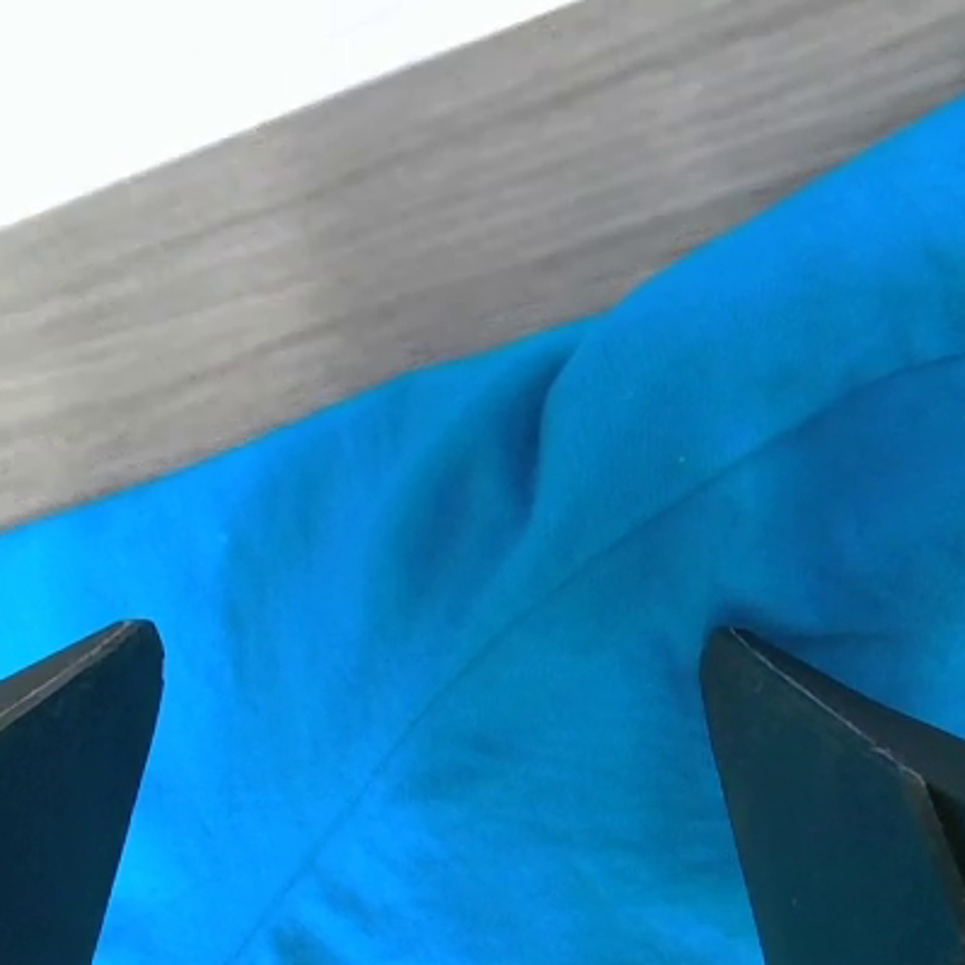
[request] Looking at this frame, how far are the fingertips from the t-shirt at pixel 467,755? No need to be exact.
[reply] approx. 24 millimeters
